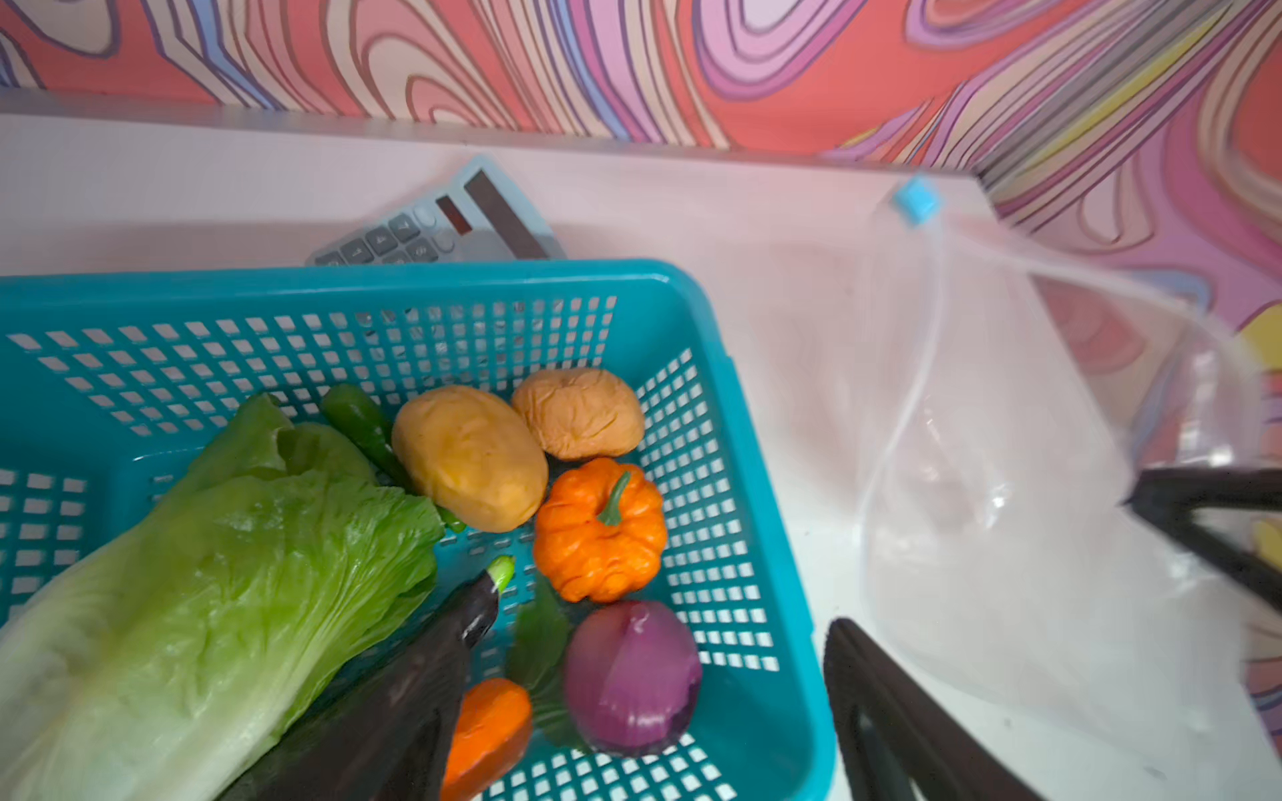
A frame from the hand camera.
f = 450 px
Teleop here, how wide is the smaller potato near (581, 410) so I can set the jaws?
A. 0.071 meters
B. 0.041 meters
A
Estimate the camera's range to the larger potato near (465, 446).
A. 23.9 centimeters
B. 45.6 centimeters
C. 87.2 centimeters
A
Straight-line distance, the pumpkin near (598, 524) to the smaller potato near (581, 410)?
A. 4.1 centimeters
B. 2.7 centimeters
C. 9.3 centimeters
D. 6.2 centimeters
D
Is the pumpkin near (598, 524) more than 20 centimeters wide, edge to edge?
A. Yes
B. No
B
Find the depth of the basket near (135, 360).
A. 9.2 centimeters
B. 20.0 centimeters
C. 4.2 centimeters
B
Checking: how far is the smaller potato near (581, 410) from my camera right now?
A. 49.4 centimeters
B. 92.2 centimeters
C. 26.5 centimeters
C
